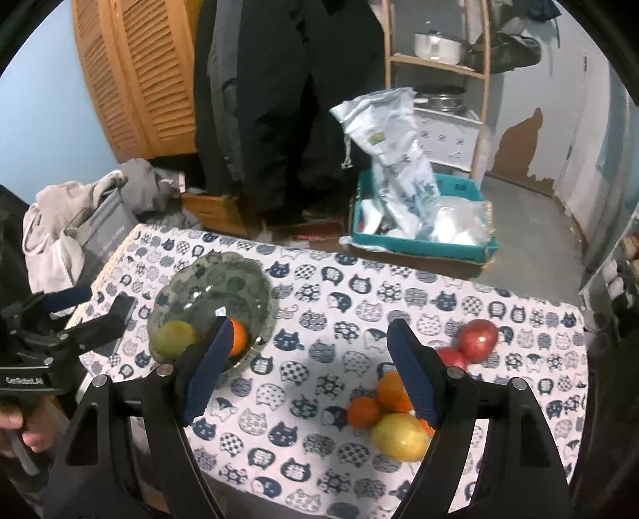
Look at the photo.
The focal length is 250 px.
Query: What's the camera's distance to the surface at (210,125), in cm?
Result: 55.9
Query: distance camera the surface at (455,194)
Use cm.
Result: 61.9
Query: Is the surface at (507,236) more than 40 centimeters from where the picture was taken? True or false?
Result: true
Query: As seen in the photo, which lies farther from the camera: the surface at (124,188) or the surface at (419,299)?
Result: surface at (124,188)
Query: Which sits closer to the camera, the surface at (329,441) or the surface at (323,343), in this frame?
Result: surface at (329,441)
